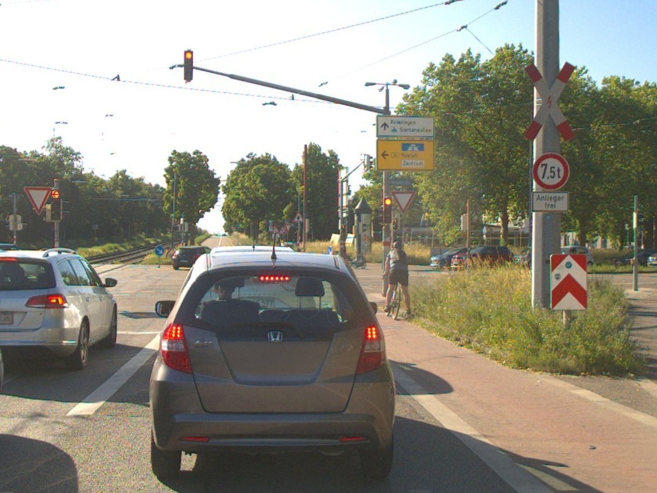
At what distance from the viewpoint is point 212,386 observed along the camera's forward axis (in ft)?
19.0

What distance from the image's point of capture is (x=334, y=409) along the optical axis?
5838mm

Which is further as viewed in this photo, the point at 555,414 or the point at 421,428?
the point at 555,414

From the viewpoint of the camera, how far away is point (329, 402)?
5.81m

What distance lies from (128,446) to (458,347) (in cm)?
902

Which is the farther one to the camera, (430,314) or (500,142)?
(500,142)

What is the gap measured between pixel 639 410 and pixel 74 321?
6.54 m

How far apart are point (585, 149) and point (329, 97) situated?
170 ft

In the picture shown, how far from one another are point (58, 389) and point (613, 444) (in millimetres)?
5904

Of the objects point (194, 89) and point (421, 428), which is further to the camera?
point (194, 89)

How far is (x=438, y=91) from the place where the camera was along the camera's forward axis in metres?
76.7

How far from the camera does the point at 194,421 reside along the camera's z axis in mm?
5774

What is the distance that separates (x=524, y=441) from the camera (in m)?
7.70

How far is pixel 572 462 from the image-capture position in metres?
6.96

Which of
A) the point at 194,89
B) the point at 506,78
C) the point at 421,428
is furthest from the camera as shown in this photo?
the point at 506,78

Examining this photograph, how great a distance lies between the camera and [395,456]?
20.8 ft

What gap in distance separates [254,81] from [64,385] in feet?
62.0

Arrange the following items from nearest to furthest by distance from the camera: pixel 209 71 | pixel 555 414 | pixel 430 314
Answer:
pixel 555 414
pixel 430 314
pixel 209 71

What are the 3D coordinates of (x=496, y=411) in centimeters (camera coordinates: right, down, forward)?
(165, 155, 908)

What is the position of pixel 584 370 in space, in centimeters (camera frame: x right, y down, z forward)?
(341, 158, 1241)

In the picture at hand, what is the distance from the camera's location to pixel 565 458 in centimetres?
711

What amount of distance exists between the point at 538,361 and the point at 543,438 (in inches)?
202

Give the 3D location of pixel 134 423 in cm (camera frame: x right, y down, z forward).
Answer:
(-174, 152, 812)
